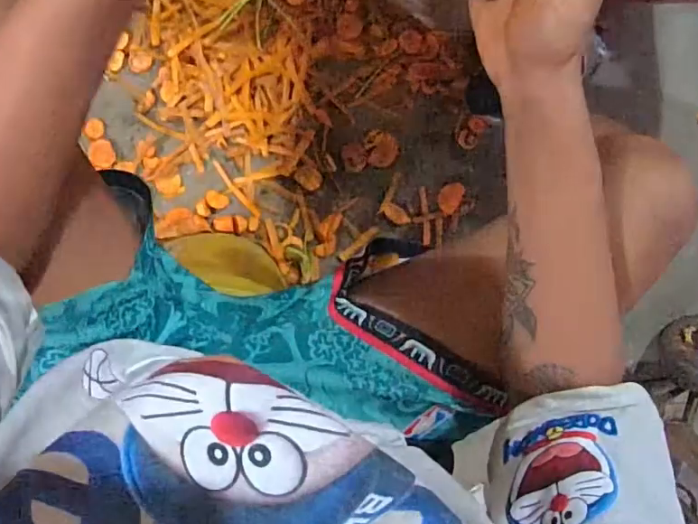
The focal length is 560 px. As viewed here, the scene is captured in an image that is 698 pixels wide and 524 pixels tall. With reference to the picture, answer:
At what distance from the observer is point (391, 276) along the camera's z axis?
0.511 metres

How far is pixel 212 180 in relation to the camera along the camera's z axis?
0.796 metres

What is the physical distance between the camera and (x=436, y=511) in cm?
25.5

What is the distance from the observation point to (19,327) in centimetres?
27.0

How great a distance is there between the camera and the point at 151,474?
22.9cm

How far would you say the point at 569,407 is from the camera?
34.1 centimetres

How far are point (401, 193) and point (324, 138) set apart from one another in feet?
0.504

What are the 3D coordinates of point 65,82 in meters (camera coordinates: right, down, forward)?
(-0.125, -0.079, 0.215)

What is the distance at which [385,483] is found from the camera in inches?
10.33

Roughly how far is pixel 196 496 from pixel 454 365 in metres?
0.255

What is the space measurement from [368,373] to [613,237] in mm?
218

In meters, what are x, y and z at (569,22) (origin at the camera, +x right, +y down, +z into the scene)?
(0.114, -0.112, 0.242)

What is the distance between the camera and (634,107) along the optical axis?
918 millimetres

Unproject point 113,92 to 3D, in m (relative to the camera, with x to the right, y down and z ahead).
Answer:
(-0.341, -0.245, 0.731)

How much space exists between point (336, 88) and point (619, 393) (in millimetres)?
601

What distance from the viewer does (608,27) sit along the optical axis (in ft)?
2.720
